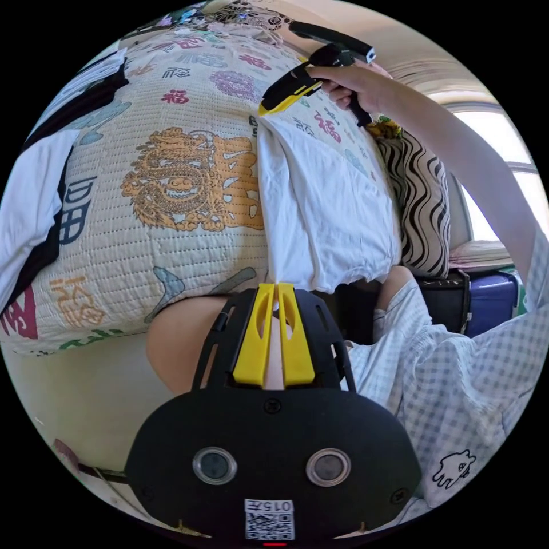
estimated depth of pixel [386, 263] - 49 cm.
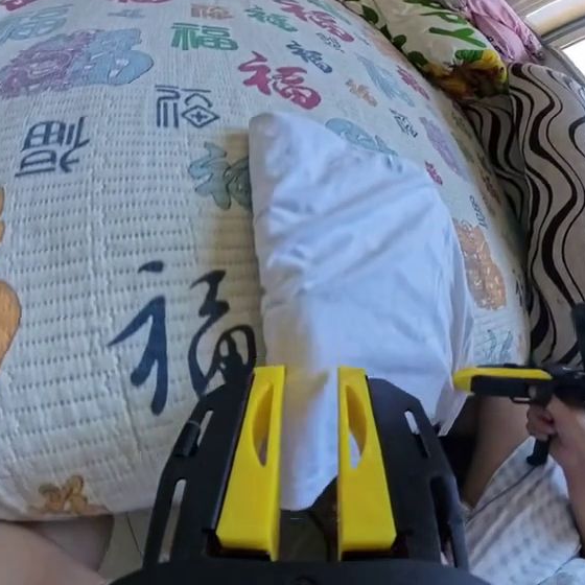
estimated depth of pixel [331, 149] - 28 cm.
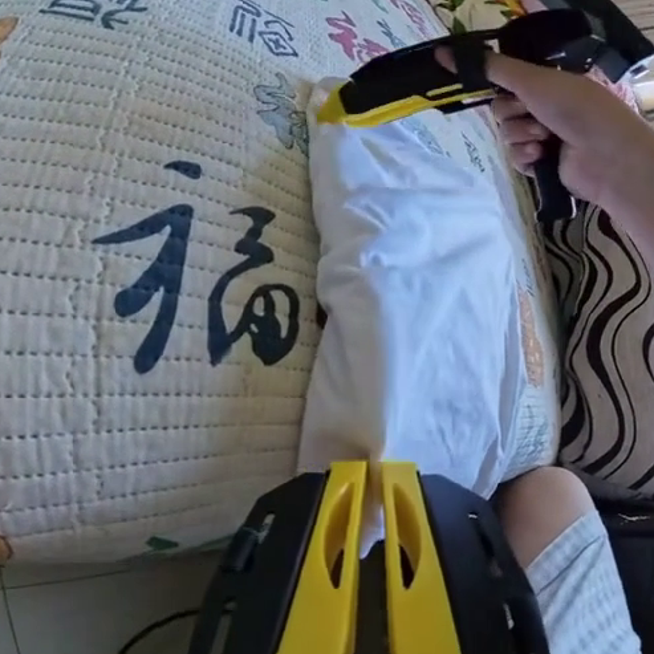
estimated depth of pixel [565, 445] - 58 cm.
